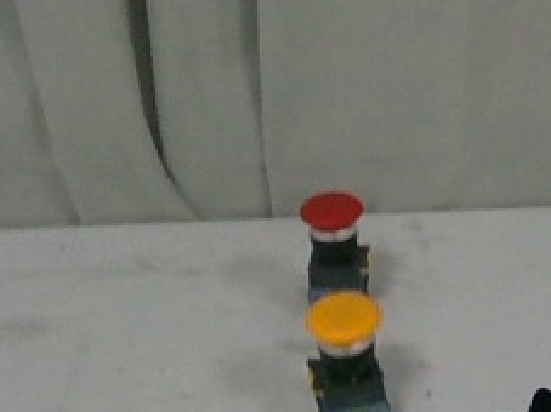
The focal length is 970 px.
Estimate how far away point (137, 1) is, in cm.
60.8
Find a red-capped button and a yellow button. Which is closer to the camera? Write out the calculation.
Red-capped button: pixel (336, 209), depth ~ 58.4 cm
Yellow button: pixel (341, 318), depth ~ 48.7 cm
Depths: 48.7 < 58.4
Answer: yellow button
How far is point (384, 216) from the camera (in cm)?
71.8
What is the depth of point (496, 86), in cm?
64.8
